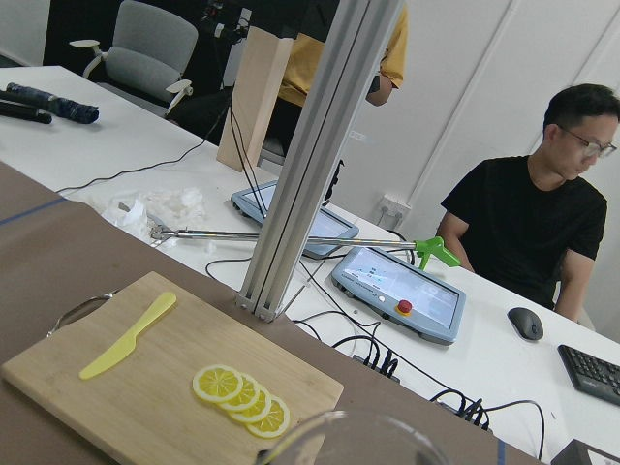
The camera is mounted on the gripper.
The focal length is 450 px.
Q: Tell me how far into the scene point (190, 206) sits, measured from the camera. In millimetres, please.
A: 1039 millimetres
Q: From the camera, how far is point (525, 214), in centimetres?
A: 147 centimetres
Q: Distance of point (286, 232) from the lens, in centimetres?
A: 61 centimetres
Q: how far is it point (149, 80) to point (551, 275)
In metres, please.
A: 2.09 metres
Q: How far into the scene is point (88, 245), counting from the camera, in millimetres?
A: 698 millimetres
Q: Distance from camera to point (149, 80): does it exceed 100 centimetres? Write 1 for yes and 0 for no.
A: 1
